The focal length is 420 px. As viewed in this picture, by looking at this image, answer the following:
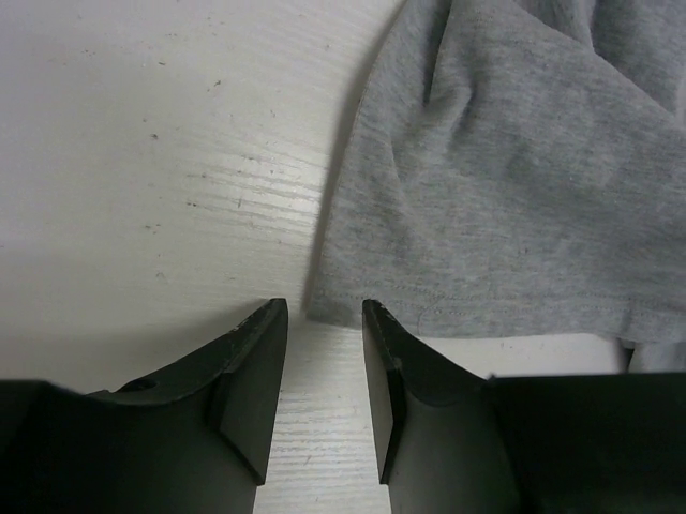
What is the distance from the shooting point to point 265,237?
5.99 inches

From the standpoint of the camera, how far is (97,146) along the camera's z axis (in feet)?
0.42

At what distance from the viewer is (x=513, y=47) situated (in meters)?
0.17

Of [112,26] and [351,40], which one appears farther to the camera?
[351,40]

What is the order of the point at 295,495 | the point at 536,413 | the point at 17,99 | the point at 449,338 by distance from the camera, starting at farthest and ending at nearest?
the point at 449,338, the point at 295,495, the point at 17,99, the point at 536,413

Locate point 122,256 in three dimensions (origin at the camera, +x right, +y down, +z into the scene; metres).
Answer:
(-0.068, -0.002, 0.134)

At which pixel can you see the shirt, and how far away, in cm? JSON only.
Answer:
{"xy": [504, 182], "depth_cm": 19.4}

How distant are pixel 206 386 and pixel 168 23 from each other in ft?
0.40

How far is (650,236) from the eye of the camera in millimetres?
207

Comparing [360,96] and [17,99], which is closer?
[17,99]

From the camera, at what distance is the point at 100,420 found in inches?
1.64

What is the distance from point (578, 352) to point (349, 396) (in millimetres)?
136

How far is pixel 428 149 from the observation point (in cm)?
17.8

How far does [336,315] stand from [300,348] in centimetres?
1.9

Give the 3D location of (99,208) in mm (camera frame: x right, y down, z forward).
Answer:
(-74, -17, 131)

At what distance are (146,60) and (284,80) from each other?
4.6cm

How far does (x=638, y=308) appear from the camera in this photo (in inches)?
8.82

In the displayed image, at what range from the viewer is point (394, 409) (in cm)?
6.5
